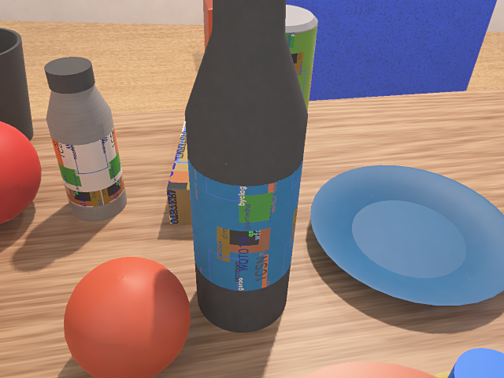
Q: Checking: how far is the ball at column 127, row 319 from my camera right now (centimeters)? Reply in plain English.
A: The estimated depth of the ball at column 127, row 319 from the camera is 22.3 centimeters.
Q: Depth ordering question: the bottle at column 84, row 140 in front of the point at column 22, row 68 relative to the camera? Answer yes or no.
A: Yes
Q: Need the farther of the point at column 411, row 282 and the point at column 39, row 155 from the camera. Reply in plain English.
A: Comparing how far the point at column 411, row 282 and the point at column 39, row 155 are from the camera, the farther is the point at column 39, row 155.
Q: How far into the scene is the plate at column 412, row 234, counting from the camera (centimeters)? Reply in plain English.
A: From where the picture was taken, the plate at column 412, row 234 is about 35.8 centimeters away.
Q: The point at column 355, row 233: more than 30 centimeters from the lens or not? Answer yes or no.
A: Yes
